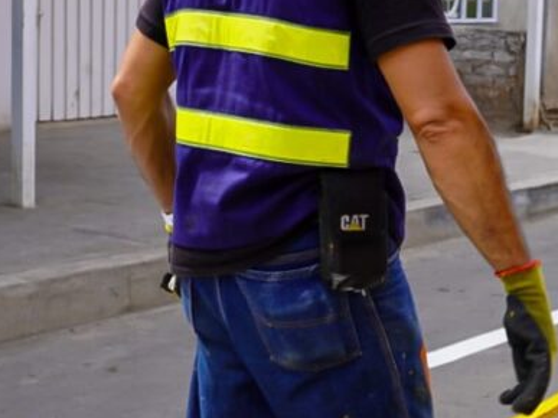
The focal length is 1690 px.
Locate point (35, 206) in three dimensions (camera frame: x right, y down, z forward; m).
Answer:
(-1.28, -0.01, 9.20)

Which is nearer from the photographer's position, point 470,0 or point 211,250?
point 211,250

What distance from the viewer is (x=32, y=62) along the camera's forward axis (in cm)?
920

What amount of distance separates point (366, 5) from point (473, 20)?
43.1 feet

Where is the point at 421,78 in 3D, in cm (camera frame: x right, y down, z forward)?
(25, -23, 293)

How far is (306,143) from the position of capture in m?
3.02

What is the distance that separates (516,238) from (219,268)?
544mm

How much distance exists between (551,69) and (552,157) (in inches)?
66.1

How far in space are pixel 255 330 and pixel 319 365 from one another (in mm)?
142

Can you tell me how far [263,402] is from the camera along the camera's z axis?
3.25m

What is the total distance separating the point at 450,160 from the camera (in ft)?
9.82

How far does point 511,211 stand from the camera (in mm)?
3071

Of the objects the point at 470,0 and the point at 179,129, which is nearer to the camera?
the point at 179,129

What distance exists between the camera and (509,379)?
671cm

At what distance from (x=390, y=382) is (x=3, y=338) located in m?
4.49

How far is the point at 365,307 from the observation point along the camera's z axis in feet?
10.1

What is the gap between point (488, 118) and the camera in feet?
43.7

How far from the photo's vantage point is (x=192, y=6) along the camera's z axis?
3.16 m

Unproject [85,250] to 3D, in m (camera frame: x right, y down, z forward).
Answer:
(-0.90, 0.19, 8.19)

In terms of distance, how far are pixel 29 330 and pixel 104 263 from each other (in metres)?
0.57
